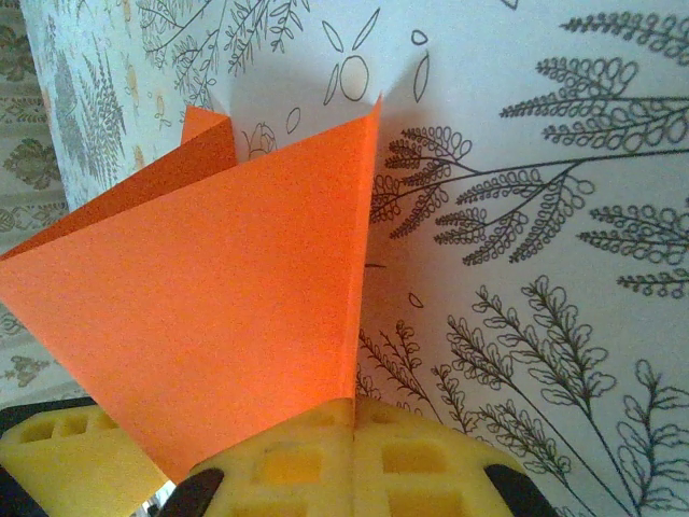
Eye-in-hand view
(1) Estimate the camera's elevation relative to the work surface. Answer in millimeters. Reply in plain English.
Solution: The camera is 63 mm above the work surface.
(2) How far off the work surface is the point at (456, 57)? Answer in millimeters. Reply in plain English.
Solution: Relative to the work surface, the height of the point at (456, 57) is 0 mm.
